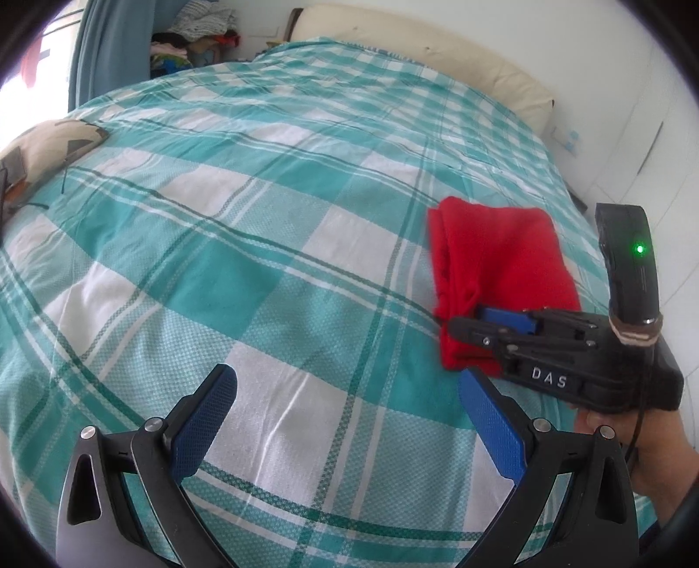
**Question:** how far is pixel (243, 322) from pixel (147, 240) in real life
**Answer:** 0.126 m

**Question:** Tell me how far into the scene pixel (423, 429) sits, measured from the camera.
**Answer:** 0.153 m

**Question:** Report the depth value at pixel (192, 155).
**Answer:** 0.276 m

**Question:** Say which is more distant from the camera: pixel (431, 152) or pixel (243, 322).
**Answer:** pixel (431, 152)

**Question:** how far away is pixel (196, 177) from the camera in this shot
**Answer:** 0.251 m

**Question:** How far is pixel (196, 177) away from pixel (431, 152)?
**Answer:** 0.431 m

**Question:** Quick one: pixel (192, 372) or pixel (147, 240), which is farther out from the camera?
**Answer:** pixel (147, 240)

